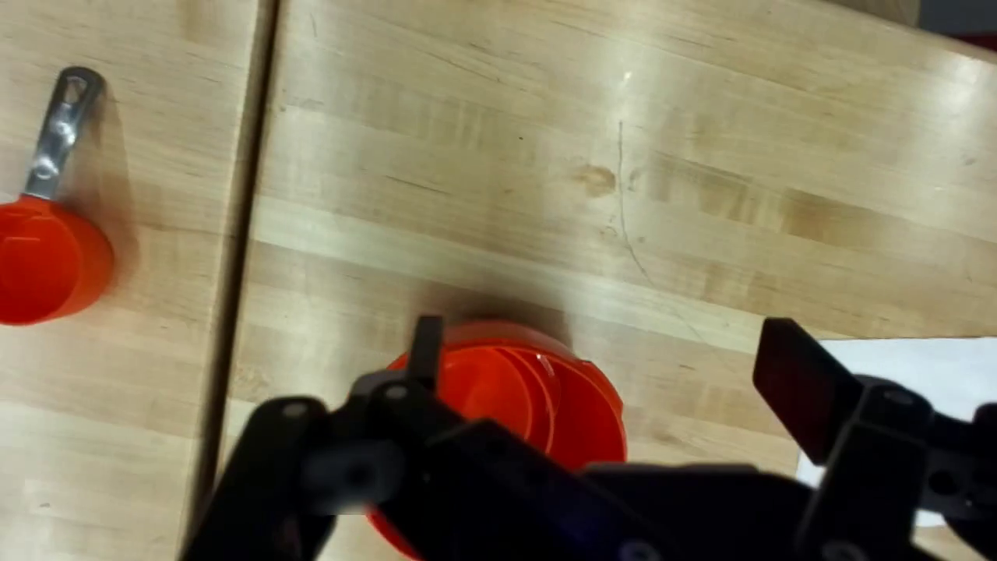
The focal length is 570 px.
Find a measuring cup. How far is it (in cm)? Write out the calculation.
Location: (57, 258)
Opposite edges: (56, 82), (56, 317)
Span in pixels = 317 - 82 = 235 px
Real span ≈ 12.0 cm
Depth = focal length × real span / span in pixels = 570 × 12.0 / 235 = 29.1 cm
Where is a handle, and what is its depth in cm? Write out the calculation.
Location: (78, 90)
Opposite edges: (39, 198), (85, 69)
Span in pixels = √((85 - 39)² + (198 - 69)²) = 137 px
Real span ≈ 7.0 cm
Depth = focal length × real span / span in pixels = 570 × 7.0 / 137 = 29.1 cm
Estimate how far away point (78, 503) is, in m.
0.369
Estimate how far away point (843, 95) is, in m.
0.322
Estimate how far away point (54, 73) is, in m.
0.297
